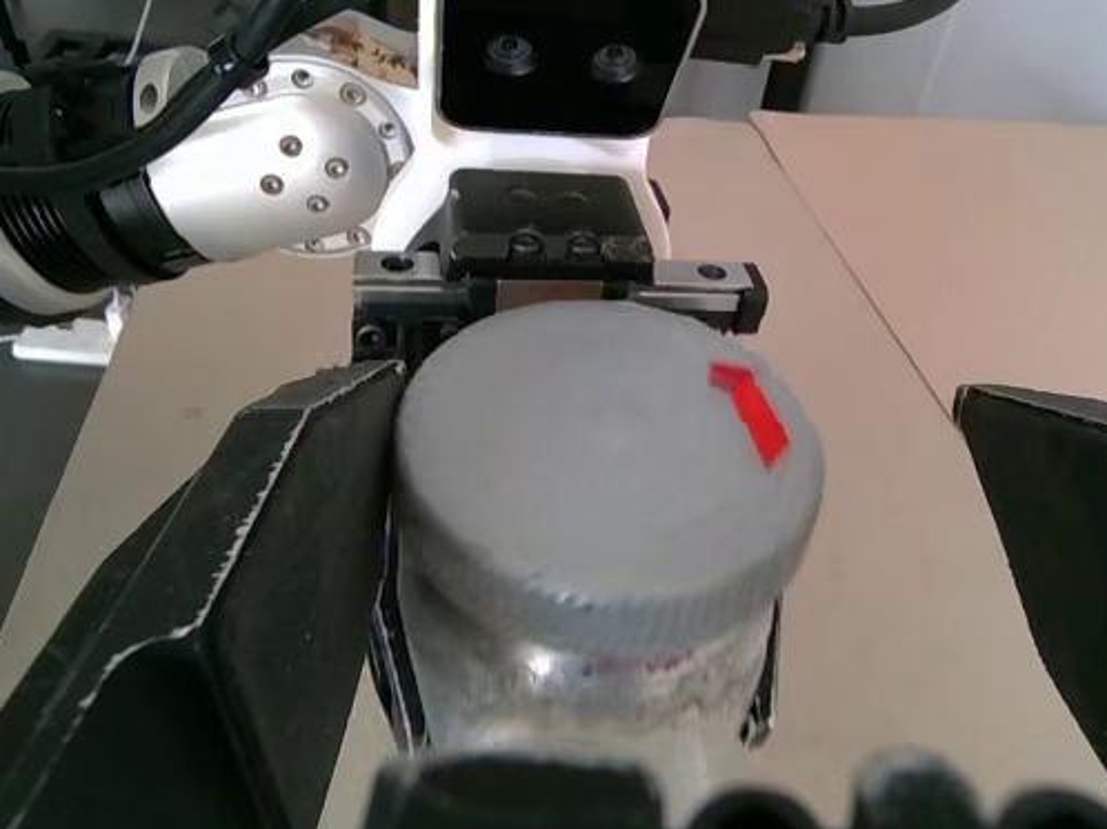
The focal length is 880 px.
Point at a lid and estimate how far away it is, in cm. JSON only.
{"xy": [594, 503], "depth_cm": 8.5}
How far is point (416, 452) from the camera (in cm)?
8.8
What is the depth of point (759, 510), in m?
0.087
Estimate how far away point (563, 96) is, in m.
0.151
